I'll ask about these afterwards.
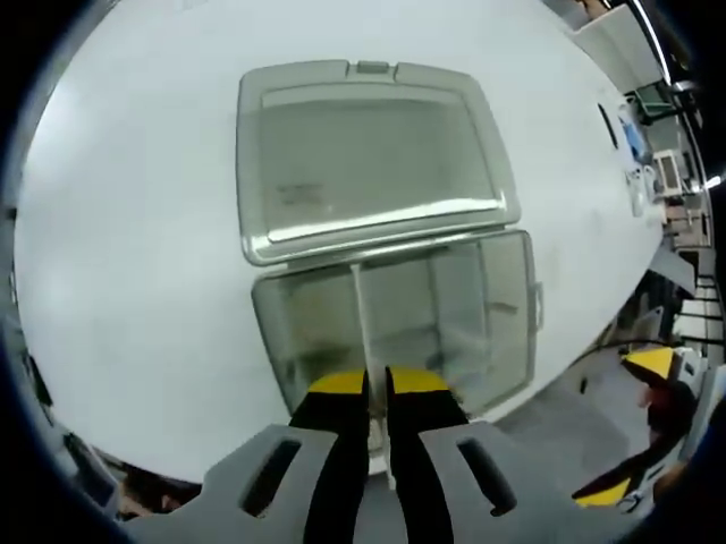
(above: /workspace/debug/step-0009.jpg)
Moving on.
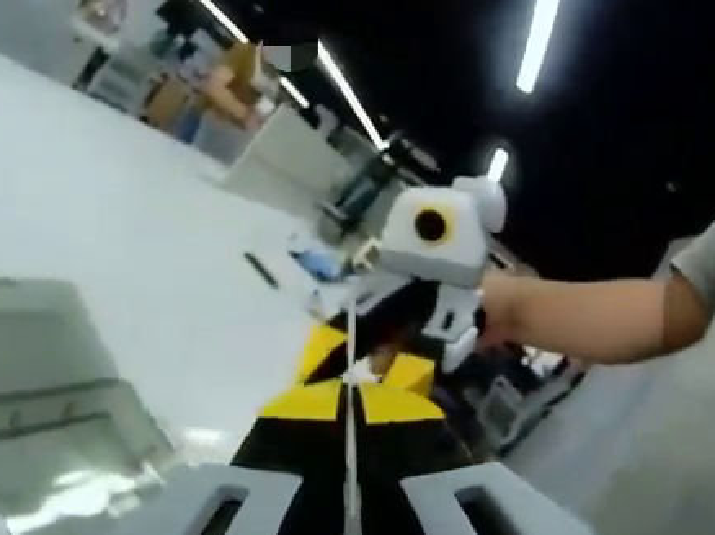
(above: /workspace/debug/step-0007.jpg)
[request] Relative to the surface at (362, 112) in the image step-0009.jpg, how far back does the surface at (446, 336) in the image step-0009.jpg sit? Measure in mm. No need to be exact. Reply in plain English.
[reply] The surface at (446, 336) in the image step-0009.jpg is more remote from the camera than the surface at (362, 112) in the image step-0009.jpg by 34 millimeters.
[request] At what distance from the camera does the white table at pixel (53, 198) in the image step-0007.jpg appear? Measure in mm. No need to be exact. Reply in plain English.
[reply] The estimated depth of the white table at pixel (53, 198) in the image step-0007.jpg from the camera is 357 millimeters.
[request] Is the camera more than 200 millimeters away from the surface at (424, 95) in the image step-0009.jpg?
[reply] No
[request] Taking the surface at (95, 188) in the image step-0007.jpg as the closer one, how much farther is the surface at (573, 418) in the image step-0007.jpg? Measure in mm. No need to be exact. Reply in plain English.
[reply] Compared with the surface at (95, 188) in the image step-0007.jpg, the surface at (573, 418) in the image step-0007.jpg is farther from the lens by 1504 millimeters.
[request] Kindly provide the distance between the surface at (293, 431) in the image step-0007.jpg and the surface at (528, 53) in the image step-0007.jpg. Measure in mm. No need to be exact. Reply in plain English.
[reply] A straight line from the surface at (293, 431) in the image step-0007.jpg to the surface at (528, 53) in the image step-0007.jpg would be 2812 millimeters long.
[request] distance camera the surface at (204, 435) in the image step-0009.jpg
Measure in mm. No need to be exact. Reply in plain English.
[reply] The estimated depth of the surface at (204, 435) in the image step-0009.jpg from the camera is 125 millimeters.
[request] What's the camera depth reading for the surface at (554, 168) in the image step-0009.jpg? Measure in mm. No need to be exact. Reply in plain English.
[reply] The estimated depth of the surface at (554, 168) in the image step-0009.jpg from the camera is 204 millimeters.
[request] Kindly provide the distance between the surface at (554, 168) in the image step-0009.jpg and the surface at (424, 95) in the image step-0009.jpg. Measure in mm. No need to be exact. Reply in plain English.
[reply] In the real scene, the surface at (554, 168) in the image step-0009.jpg and the surface at (424, 95) in the image step-0009.jpg are separated by 186 millimeters, point to point.
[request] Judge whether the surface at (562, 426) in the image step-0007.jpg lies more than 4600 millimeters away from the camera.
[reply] No
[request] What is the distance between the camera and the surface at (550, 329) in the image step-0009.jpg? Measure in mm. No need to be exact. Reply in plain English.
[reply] From where the picture was taken, the surface at (550, 329) in the image step-0009.jpg is about 205 millimeters away.
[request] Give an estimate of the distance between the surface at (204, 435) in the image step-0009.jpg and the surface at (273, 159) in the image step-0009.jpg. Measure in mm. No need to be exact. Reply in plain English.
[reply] The surface at (204, 435) in the image step-0009.jpg and the surface at (273, 159) in the image step-0009.jpg sit about 218 millimeters from each other.
